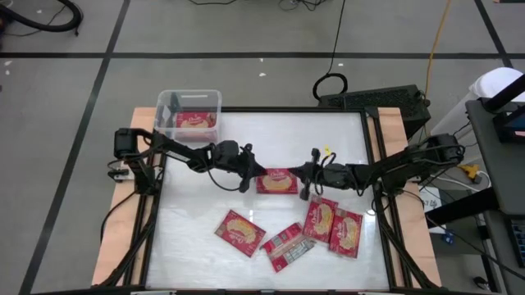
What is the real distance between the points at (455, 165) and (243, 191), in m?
0.63
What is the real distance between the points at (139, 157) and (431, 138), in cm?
78.9
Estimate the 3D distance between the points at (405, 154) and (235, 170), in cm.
53.7
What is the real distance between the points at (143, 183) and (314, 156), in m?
0.59
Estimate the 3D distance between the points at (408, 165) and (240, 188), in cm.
51.7
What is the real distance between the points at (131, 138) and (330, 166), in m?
0.57
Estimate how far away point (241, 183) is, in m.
0.90
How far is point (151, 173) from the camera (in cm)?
90.9
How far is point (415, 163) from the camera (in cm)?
69.3
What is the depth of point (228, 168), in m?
0.92
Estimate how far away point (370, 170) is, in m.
0.80
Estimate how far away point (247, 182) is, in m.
0.90
